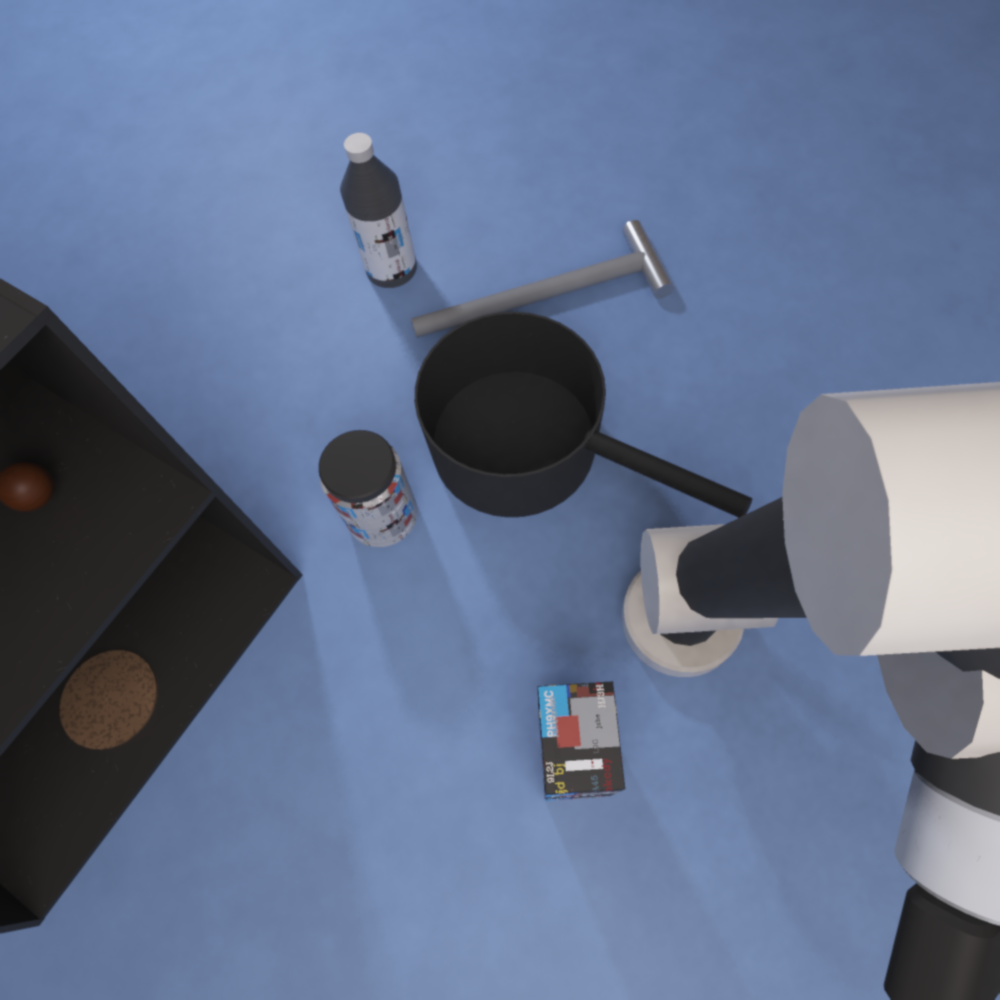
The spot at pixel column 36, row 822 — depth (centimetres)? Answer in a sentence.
The camera depth at the spot at pixel column 36, row 822 is 74.6cm.
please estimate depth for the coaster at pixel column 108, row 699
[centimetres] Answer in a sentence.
In this image, the depth of the coaster at pixel column 108, row 699 is roughly 78.6cm.
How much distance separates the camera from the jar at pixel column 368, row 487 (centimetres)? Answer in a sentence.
The camera's distance to the jar at pixel column 368, row 487 comes out to 72.9cm.
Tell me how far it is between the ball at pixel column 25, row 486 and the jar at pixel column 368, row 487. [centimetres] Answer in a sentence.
The direct distance between the ball at pixel column 25, row 486 and the jar at pixel column 368, row 487 works out to 28.0cm.
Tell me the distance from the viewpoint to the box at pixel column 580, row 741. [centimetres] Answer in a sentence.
Looking through the camera, the box at pixel column 580, row 741 is about 59.7cm away.
